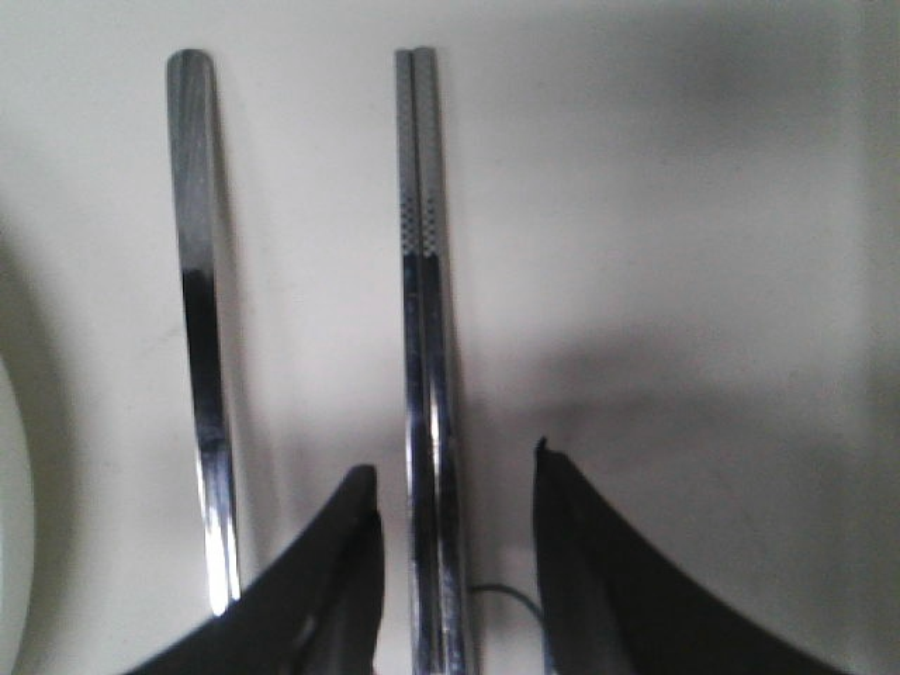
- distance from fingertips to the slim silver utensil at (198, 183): 8.6 centimeters
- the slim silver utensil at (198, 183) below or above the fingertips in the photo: above
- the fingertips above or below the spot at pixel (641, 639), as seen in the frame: above
